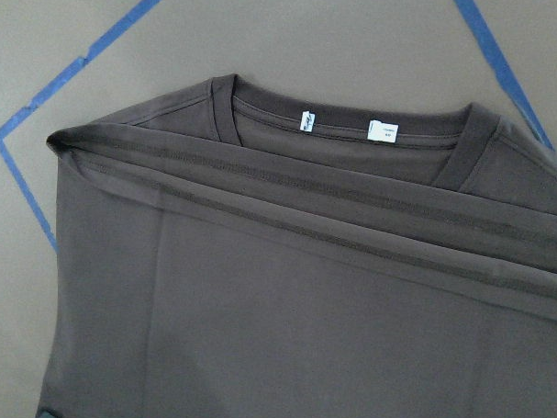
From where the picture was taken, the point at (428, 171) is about 0.291 metres away.
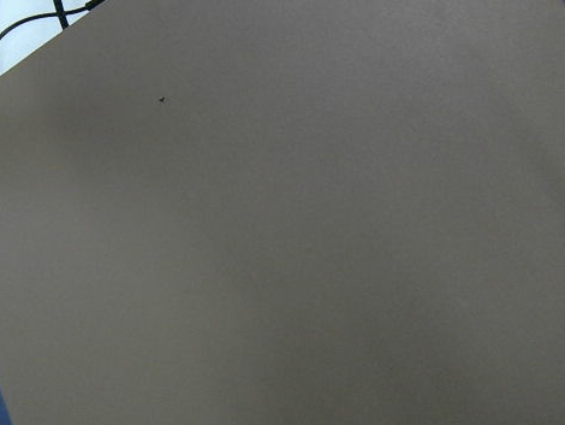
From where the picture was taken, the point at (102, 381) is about 0.332 metres away.
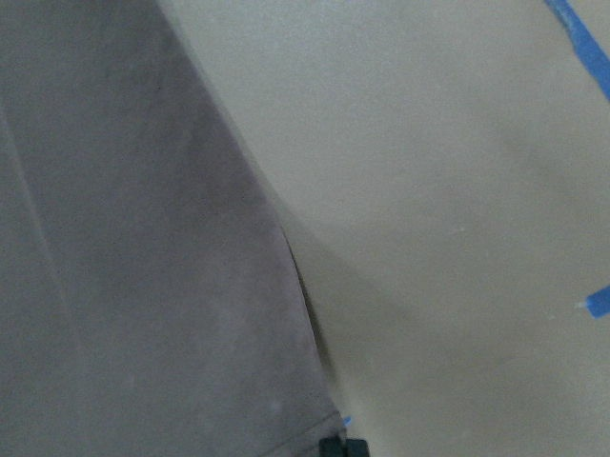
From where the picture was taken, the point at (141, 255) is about 0.239 metres away.
